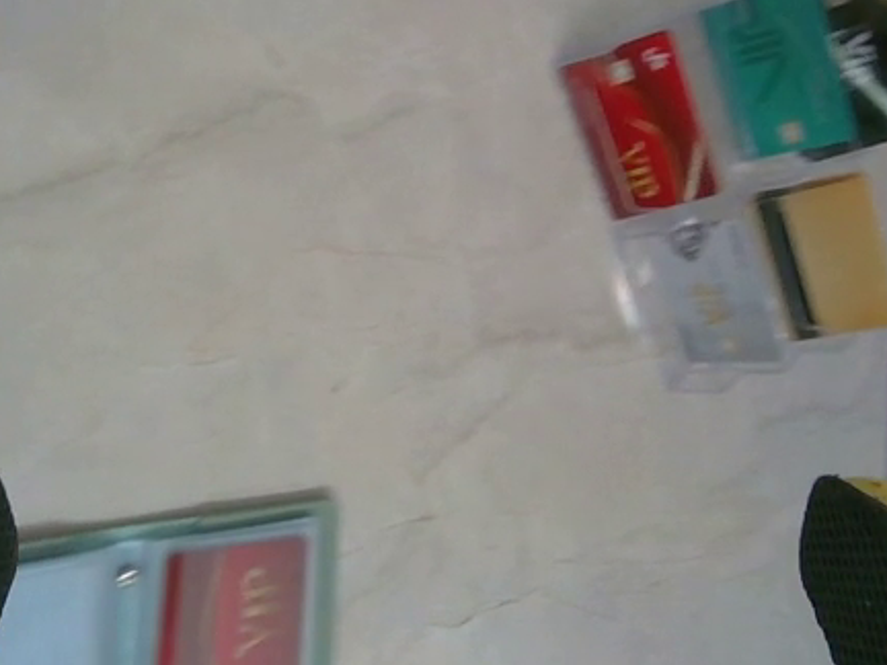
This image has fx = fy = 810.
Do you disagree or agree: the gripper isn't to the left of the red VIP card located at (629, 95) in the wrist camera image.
disagree
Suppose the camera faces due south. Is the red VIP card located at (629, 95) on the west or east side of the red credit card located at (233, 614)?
west
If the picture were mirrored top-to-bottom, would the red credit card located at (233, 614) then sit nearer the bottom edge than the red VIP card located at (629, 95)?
no
